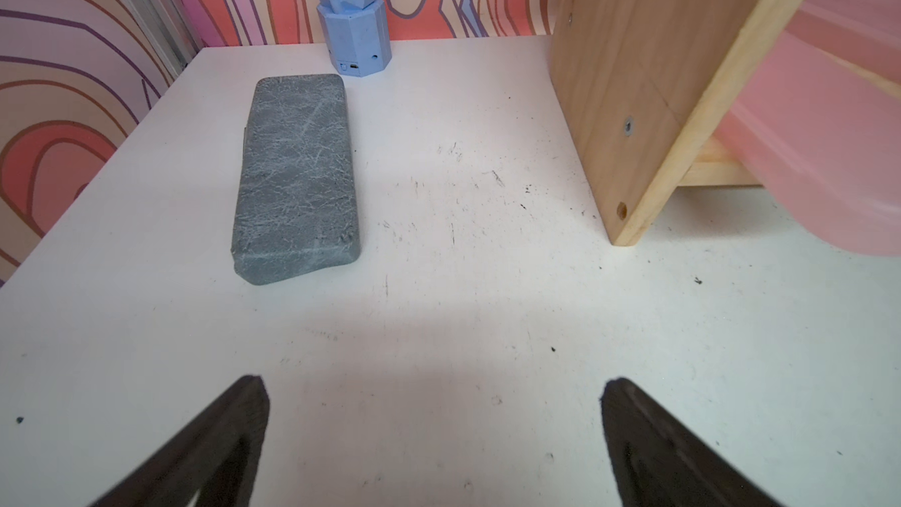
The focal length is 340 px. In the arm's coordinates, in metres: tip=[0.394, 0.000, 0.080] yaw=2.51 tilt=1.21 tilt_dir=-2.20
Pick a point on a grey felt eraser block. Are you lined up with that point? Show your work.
Grey felt eraser block: at (296, 217)
Going straight down, the gripper lands at: (447, 446)
Gap right in the image ≈ -0.083 m
Gap up in the image ≈ 0.097 m
Image right, in the arm's axes = (cos(yaw), sin(yaw)) = (cos(2.51), sin(2.51)) = (-0.807, 0.590)
Image up, in the arm's axes = (-sin(yaw), cos(yaw)) = (-0.590, -0.807)
Move = gap right × image right + gap up × image up = -0.083 × (-0.807, 0.590) + 0.097 × (-0.590, -0.807) = (0.010, -0.127) m
Goal = tip + move = (0.394, 0.000) + (0.010, -0.127) = (0.404, -0.127) m
Length of the move = √(0.010² + (-0.127)²) = 0.127 m
Lined up (within 0.02 m)? 0.127 ≥ 0.02, so no
